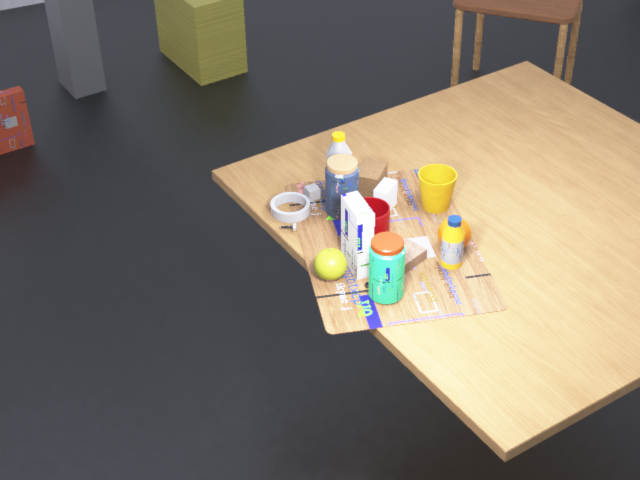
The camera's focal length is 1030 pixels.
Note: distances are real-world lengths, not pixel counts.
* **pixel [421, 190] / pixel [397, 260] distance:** 36 cm.
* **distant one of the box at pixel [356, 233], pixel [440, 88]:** Pixel [440, 88].
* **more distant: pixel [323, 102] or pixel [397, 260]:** Pixel [323, 102].
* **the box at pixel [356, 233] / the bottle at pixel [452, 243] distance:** 22 cm.
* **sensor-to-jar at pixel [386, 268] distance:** 211 cm.
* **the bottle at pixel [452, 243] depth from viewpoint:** 222 cm.
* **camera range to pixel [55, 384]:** 286 cm.
